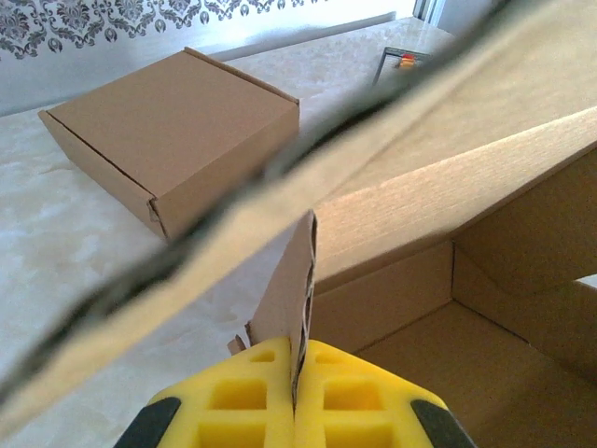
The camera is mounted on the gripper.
Operator: From the camera, how far is the spot at pixel (456, 377)? No need to be exact. Write numbers in words.
Robot: Twenty centimetres.
Operator: How far off is the spot at pixel (194, 66) from whoever took this picture? No need to be exact. Write numbers in words.
Robot: Thirty-five centimetres.
Operator: Range to the spot at pixel (58, 44)? No need to be exact. Write numbers in words.
Robot: Forty centimetres.
Operator: Tell me the distance from the viewpoint to the spot at pixel (31, 41). No need to be exact. Write numbers in words.
Robot: Thirty-eight centimetres.
